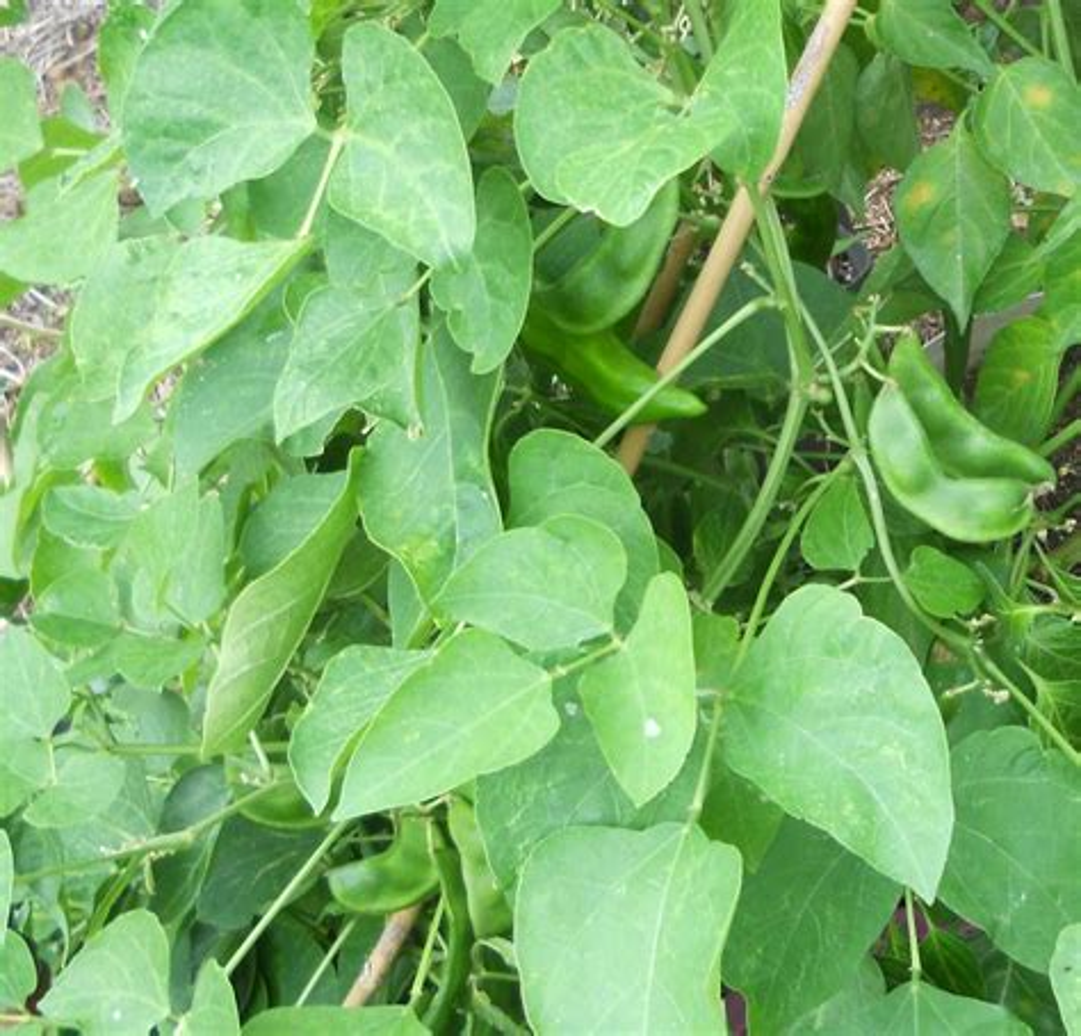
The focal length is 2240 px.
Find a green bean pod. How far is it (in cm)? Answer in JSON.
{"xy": [605, 370], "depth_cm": 77.2}
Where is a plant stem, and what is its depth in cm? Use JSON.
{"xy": [683, 366], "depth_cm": 74.7}
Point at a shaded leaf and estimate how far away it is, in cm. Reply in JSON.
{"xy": [847, 735], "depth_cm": 64.8}
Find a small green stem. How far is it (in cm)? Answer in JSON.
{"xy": [286, 895], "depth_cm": 77.9}
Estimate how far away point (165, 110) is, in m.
0.644
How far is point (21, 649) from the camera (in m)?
0.806
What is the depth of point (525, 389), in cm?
82.0
